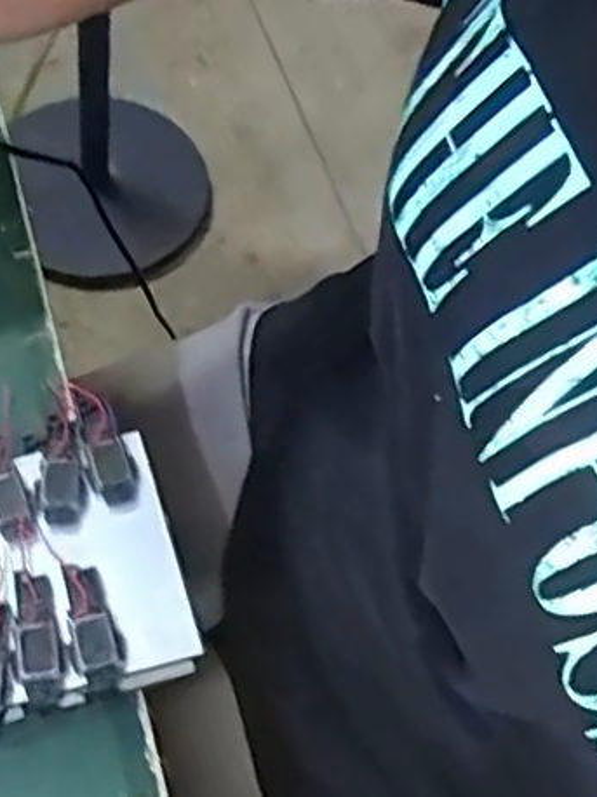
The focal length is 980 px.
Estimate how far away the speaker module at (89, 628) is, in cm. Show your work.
Endpoints: (86, 567), (103, 691)
Physical size ≈ 3.9 cm
Size in the image = √((103 - 86)² + (691 - 567)²) = 125 px
Distance from the camera = focal length × physical size / size in the image = 980 × 3.9 / 125 = 30.6 cm
